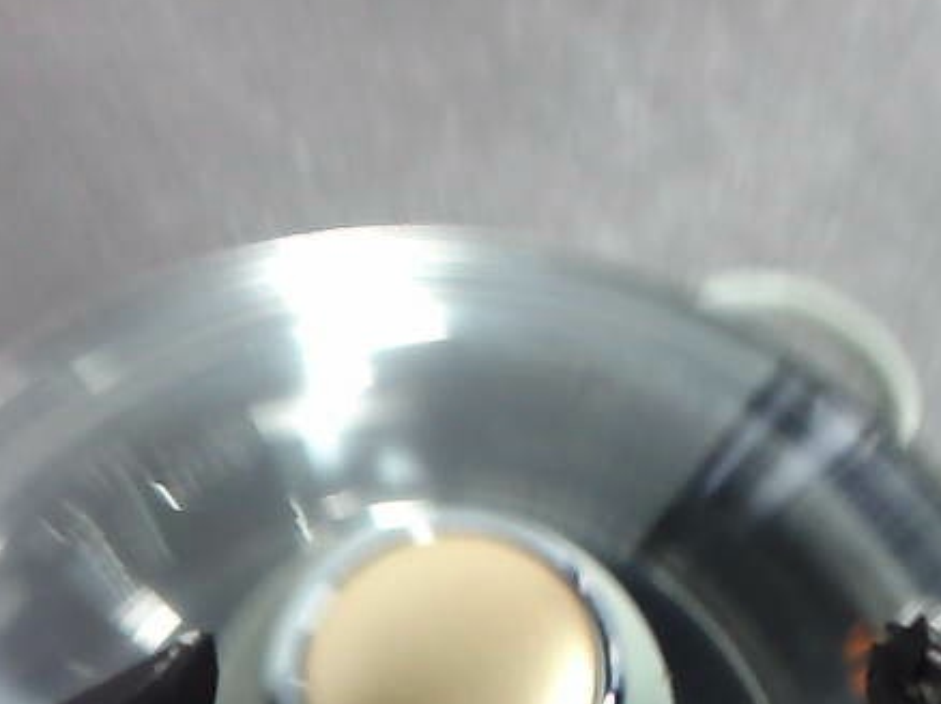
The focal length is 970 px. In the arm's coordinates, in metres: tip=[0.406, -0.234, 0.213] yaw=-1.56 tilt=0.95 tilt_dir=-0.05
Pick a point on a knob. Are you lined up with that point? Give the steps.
Knob: at (452, 681)
Going straight down, the gripper lands at: (544, 676)
Gap right in the image ≈ -0.013 m
Gap up in the image ≈ -0.001 m
Image right, in the arm's axes = (cos(yaw), sin(yaw)) = (cos(-1.56), sin(-1.56)) = (0.011, -1.000)
Image up, in the arm's axes = (-sin(yaw), cos(yaw)) = (1.000, 0.011)
Move = gap right × image right + gap up × image up = -0.013 × (0.011, -1.000) + (-0.001) × (1.000, 0.011) = (-0.001, 0.013) m
Target = tip + move = (0.406, -0.234) + (-0.001, 0.013) = (0.405, -0.221) m
Length of the move = √((-0.001)² + 0.013²) = 0.013 m
Lined up (within 0.02 m)? 0.013 < 0.02, so yes
